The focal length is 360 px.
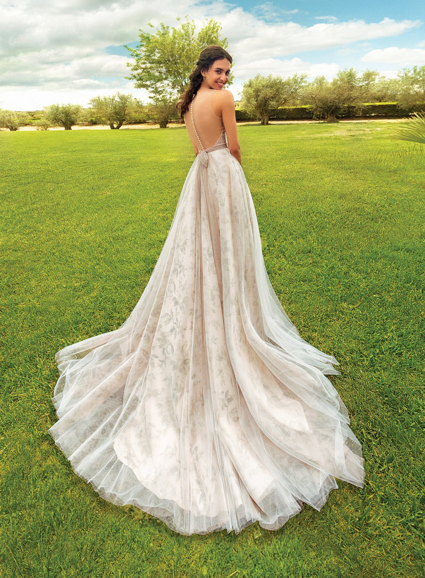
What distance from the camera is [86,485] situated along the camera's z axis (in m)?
2.30

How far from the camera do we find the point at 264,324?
116 inches

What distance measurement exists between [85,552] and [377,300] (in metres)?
3.77

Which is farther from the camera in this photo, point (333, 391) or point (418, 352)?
point (418, 352)

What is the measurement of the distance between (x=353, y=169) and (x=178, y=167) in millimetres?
6072

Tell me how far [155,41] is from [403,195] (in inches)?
1491

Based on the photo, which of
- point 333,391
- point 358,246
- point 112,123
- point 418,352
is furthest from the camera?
point 112,123

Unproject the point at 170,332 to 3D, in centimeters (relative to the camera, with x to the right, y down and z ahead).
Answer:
(-31, 32, 260)

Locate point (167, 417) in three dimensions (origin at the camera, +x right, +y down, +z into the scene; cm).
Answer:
(-32, 90, 251)

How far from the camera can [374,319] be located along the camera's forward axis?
3.96 meters

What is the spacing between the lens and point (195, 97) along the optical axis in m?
2.46

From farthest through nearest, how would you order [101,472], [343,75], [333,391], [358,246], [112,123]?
[112,123] → [343,75] → [358,246] → [333,391] → [101,472]

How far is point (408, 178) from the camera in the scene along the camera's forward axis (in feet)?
31.9

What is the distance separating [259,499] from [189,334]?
1.13 metres

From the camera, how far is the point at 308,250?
5.78m

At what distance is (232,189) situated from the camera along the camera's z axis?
2549 millimetres

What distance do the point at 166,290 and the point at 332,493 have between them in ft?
5.65

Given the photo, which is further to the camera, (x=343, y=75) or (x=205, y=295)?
(x=343, y=75)

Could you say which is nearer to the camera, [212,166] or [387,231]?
[212,166]

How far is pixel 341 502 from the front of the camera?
216cm

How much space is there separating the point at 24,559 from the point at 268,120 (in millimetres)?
34859

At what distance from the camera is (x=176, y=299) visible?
260cm

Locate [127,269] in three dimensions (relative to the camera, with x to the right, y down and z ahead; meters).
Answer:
(-1.28, -0.29, 5.39)
